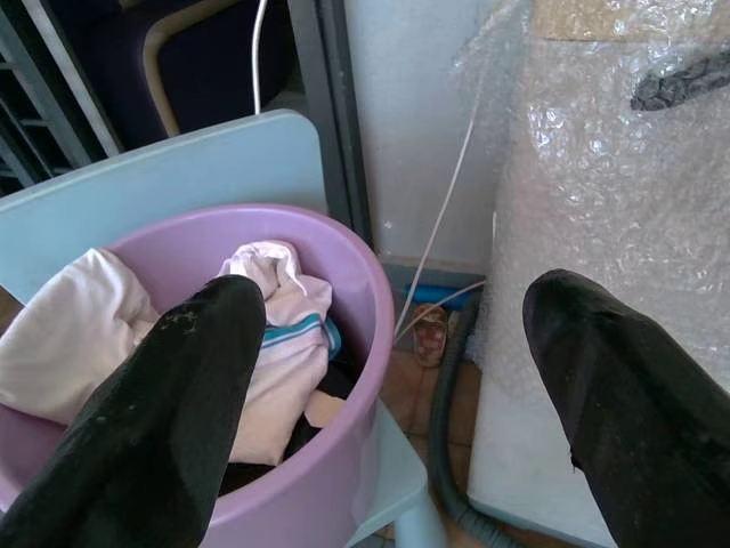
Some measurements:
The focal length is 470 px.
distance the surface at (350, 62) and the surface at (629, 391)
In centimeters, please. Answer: Approx. 88.1 centimeters
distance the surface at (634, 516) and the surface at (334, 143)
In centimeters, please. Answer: Approx. 90.5 centimeters
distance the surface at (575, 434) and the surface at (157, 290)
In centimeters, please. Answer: Approx. 48.0 centimeters
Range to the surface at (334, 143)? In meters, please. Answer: Approx. 0.919 meters
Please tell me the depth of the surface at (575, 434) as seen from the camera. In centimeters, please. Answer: Approx. 8.4 centimeters
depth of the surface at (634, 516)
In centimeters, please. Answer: Approx. 6.8 centimeters
